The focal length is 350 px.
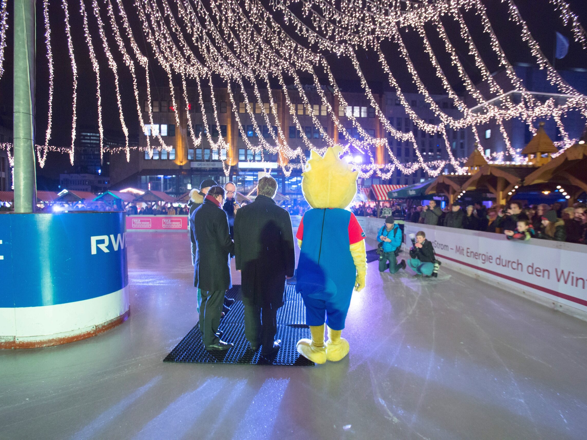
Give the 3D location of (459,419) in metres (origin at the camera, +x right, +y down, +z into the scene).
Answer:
(1.21, 1.46, 2.53)

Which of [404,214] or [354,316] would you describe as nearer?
[354,316]

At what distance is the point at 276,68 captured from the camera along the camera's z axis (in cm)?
1171

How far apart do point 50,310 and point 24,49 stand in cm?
302

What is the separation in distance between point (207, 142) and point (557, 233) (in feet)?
121

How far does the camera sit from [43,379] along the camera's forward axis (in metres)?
3.09

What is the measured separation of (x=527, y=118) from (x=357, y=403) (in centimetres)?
3408

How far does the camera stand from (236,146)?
39453 millimetres

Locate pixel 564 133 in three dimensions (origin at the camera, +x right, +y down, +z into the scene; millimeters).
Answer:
(13086, -4181, 16684)

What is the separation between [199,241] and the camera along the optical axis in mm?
3609

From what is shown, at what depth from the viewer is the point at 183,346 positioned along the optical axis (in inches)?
149

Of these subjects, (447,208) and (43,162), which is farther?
(43,162)

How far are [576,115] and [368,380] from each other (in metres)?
40.4

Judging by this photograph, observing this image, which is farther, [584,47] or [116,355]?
[584,47]

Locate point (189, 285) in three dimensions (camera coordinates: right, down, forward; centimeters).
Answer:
(-206, 129, 686)

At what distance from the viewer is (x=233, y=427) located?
2421mm

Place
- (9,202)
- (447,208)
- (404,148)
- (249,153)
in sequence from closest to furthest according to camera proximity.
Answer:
1. (447,208)
2. (9,202)
3. (249,153)
4. (404,148)

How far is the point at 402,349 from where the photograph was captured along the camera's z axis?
12.3ft

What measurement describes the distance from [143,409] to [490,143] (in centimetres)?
4243

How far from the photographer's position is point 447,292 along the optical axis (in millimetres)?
6347

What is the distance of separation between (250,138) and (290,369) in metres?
37.8

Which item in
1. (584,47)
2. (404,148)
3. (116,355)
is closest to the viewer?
(116,355)

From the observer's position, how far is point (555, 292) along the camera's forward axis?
5.41 m
